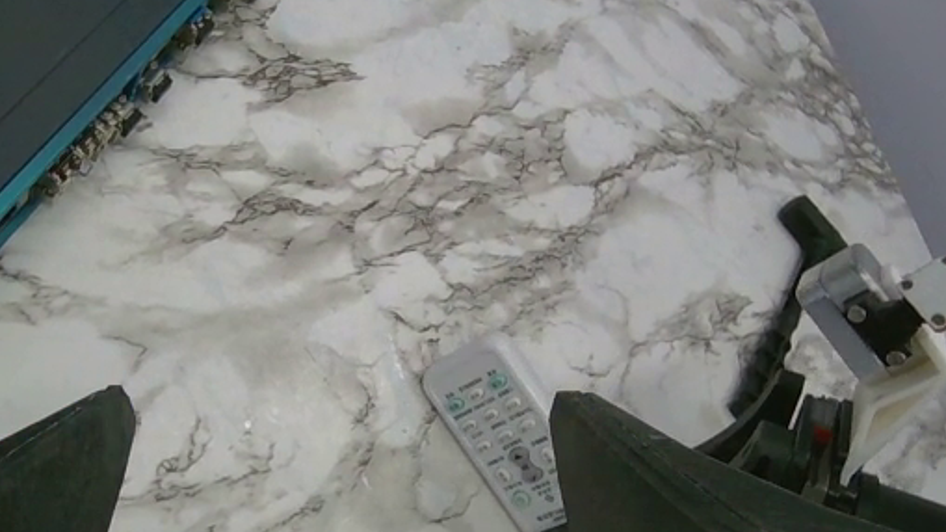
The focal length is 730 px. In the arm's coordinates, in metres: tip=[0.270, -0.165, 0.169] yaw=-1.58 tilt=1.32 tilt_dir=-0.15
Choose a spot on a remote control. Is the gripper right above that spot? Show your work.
Remote control: at (489, 395)
Going straight down, the gripper lands at: (166, 511)
Offset right in the image ≈ 0.132 m
Offset up in the image ≈ 0.057 m
Image right, in the arm's axes = (cos(yaw), sin(yaw)) = (cos(-1.58), sin(-1.58)) = (-0.009, -1.000)
Image up, in the arm's axes = (-sin(yaw), cos(yaw)) = (1.000, -0.009)
Move = offset right × image right + offset up × image up = 0.132 × (-0.009, -1.000) + 0.057 × (1.000, -0.009) = (0.056, -0.133) m
New position = tip + move = (0.270, -0.165) + (0.056, -0.133) = (0.326, -0.298) m
Distance to move = √(0.056² + (-0.133)²) = 0.144 m
Lined up (within 0.02 m)? 0.144 ≥ 0.02, so no
